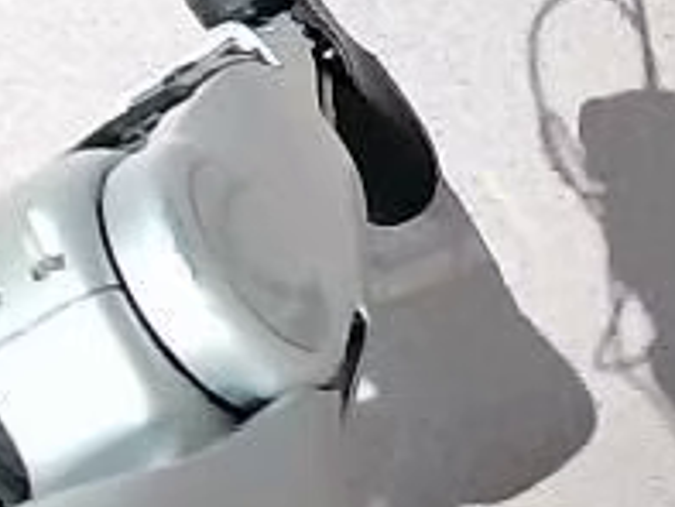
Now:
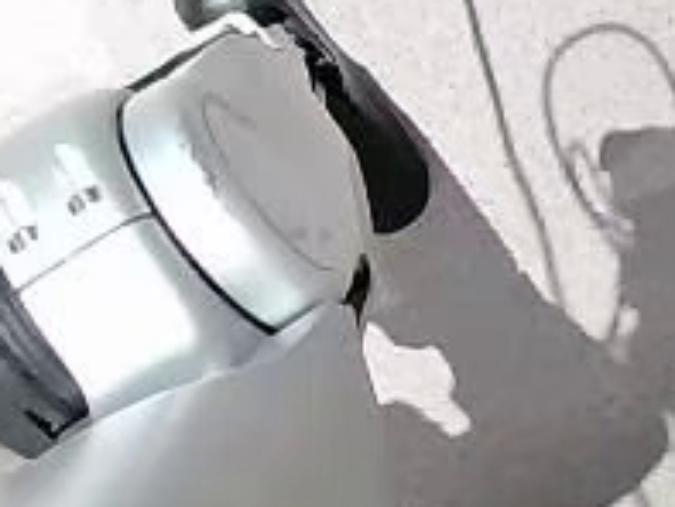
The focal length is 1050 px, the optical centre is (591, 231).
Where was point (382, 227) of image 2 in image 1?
[384, 220]
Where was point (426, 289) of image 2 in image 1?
[425, 285]
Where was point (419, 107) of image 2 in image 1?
[429, 102]
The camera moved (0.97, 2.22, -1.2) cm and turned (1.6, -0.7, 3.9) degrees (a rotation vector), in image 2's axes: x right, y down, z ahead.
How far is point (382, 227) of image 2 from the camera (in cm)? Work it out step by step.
Match in image 1: (384, 220)
Lens distortion: small
Corrected for the turn = (384, 220) rotated by (-1.6, 0.7, -3.9) degrees = (398, 263)
Parallax in y = 263 - 227 = 36 px
Pixels from centre = 263 - 231 = 32 px
Depth = (focal length * move down - pixels from centre * move ahead) / parallax = (1050 * 2.22 - 32 * (-1.2)) / 36 = (2331 - (-38.4)) / 36 = 2369.4 / 36 = 65.8 cm
